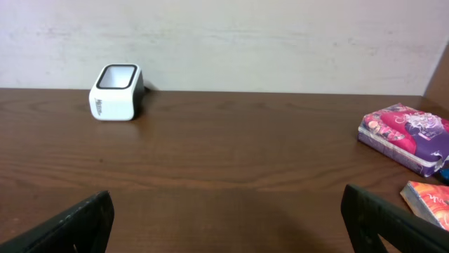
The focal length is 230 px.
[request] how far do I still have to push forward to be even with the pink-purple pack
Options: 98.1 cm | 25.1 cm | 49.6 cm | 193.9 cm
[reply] 25.1 cm
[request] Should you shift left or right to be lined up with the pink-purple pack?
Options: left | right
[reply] right
